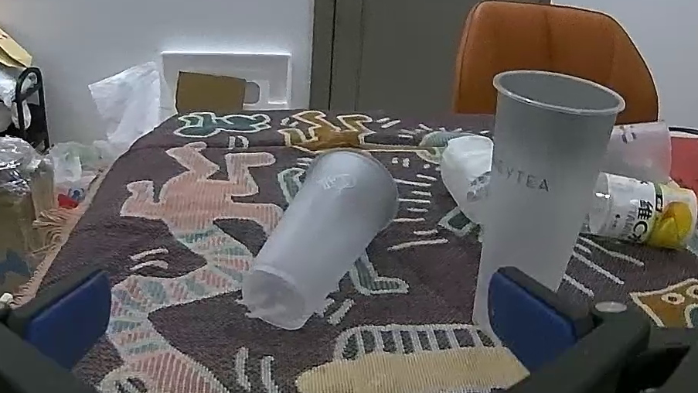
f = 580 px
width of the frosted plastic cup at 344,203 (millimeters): 63
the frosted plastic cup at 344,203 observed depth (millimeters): 435
